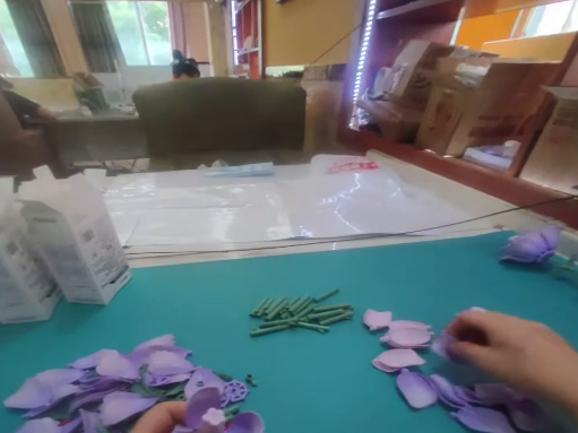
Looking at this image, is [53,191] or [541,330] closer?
[541,330]

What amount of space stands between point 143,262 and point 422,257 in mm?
470

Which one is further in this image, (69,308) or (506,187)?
(506,187)

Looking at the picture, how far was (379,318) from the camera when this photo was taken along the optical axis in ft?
1.42

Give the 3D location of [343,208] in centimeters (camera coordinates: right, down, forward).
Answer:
(12.3, -2.1, 85.3)

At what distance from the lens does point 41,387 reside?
0.994 ft

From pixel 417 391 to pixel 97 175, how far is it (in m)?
0.49

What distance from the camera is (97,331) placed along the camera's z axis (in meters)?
0.40

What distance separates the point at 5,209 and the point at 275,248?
43.2 cm

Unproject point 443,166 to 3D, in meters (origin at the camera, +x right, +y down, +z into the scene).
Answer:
(0.397, -0.165, 1.006)

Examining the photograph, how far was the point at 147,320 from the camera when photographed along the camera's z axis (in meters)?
0.42

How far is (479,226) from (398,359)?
516 mm

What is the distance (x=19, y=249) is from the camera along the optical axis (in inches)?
15.44

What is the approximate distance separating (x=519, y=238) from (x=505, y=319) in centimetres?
33.7

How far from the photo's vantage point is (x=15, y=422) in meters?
0.27

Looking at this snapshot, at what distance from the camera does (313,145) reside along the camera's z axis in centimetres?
190.8

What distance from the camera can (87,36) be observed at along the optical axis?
6423 mm

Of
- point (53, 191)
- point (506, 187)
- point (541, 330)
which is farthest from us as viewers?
point (506, 187)

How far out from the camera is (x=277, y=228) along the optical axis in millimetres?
759

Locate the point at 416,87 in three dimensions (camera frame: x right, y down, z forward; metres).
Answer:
(0.361, -0.480, 1.157)

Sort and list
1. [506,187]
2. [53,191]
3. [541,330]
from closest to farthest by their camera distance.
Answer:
[541,330] → [53,191] → [506,187]

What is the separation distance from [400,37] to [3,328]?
1.50 m
